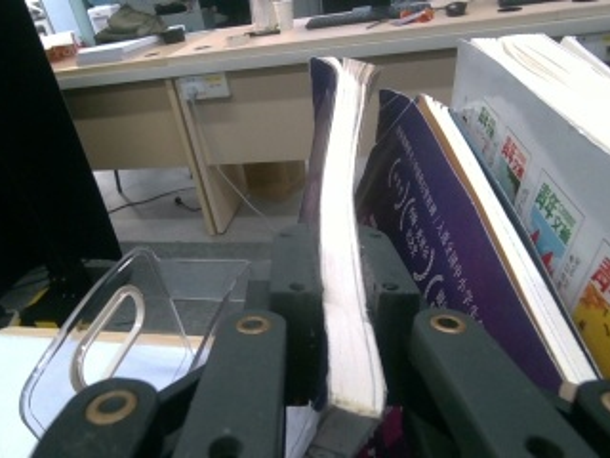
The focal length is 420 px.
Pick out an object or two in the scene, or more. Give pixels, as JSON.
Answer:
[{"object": "purple magazine", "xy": [448, 258]}, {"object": "thin magazine", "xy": [344, 239]}]

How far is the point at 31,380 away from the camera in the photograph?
0.693ft

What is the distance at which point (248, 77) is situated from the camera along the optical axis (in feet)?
4.589

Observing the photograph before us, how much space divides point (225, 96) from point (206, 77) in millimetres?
89

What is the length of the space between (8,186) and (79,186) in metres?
0.202

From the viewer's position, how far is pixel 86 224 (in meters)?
1.413

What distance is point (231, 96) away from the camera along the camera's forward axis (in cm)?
145.0

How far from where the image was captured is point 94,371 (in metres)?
0.384

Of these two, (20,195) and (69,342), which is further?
(20,195)

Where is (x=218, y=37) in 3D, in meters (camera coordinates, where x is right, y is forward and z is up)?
(-0.347, 1.637, 0.764)

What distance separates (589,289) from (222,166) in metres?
1.739

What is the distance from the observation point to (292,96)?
141.6 centimetres

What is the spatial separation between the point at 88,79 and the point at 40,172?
415 millimetres

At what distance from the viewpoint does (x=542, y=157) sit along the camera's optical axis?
0.119m

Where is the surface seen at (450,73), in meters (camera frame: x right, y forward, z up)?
(0.448, 1.291, 0.479)

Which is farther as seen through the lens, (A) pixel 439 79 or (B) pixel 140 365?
(A) pixel 439 79

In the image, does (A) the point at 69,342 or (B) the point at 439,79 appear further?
(B) the point at 439,79

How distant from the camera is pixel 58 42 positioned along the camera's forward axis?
166.7 cm
